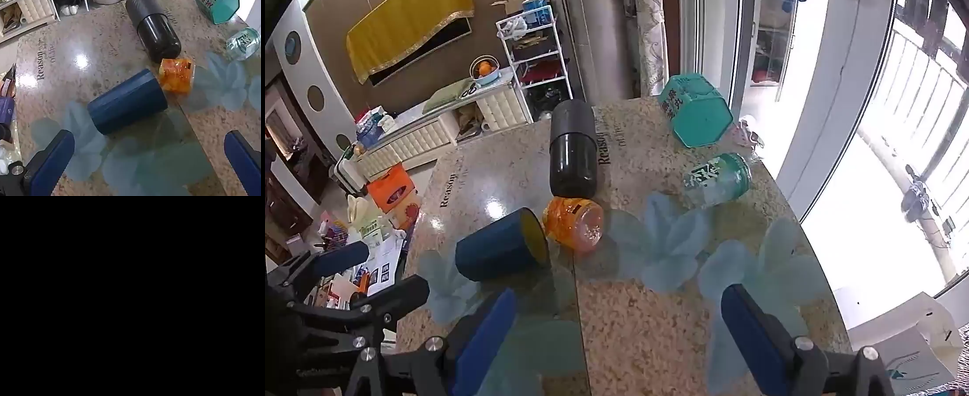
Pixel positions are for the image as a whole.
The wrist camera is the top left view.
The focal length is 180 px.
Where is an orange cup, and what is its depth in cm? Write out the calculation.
Location: (175, 75)
Edges: (158, 73), (193, 77)
Apparent size = √((193 - 158)² + (77 - 73)²) = 35 px
True size ≈ 6.0 cm
Distance = focal length × true size / apparent size = 180 × 6.0 / 35 = 30.9 cm
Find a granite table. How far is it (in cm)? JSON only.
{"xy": [85, 38], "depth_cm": 41.4}
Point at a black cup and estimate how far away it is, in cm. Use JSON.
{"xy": [153, 29], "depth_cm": 34.6}
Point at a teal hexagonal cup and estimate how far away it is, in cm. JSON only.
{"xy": [217, 1], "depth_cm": 39.8}
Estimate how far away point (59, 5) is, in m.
1.472
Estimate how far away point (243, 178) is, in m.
0.079
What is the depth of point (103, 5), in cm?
162.5
